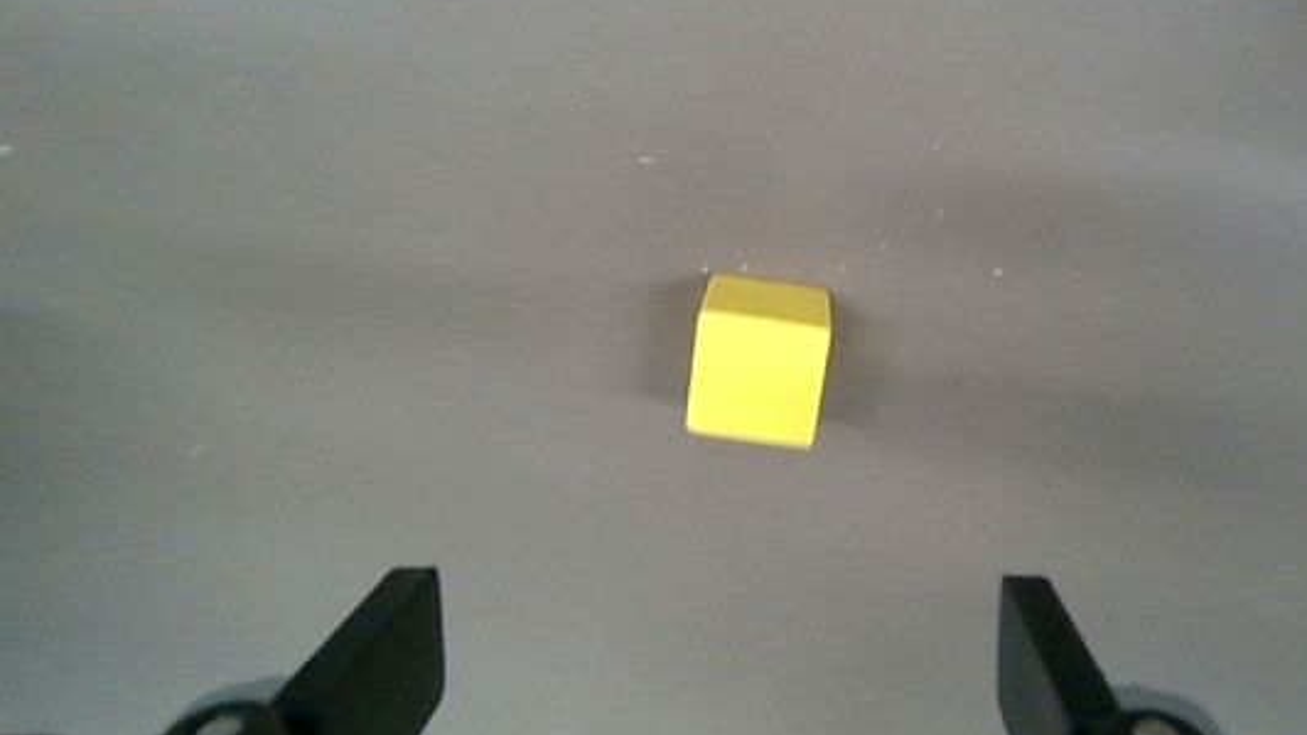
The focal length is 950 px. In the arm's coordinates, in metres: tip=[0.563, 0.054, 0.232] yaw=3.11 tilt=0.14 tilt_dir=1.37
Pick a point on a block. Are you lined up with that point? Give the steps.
Block: pixel (762, 340)
Where the gripper would land: (774, 250)
Error right in the picture: about -0.003 m
Error up in the picture: about -0.023 m
Picture right, in the arm's axes = (cos(yaw), sin(yaw)) = (cos(3.11), sin(3.11)) = (-1.000, 0.032)
Picture up, in the arm's axes = (-sin(yaw), cos(yaw)) = (-0.032, -1.000)
Move = error right * picture right + error up * picture up = -0.003 * (-1.000, 0.032) + (-0.023) * (-0.032, -1.000) = (0.004, 0.023) m
Goal = tip + move = (0.563, 0.054) + (0.004, 0.023) = (0.567, 0.077) m
Length of the move = sqrt(0.004^2 + 0.023^2) = 0.023 m
Lined up (within 0.02 m)? 0.023 >= 0.02, so no
